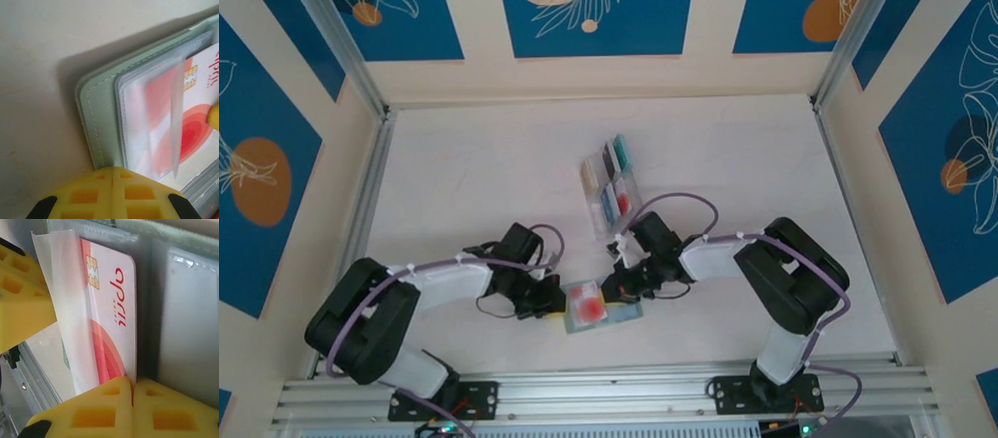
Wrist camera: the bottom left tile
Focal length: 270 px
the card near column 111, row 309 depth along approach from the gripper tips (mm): 10
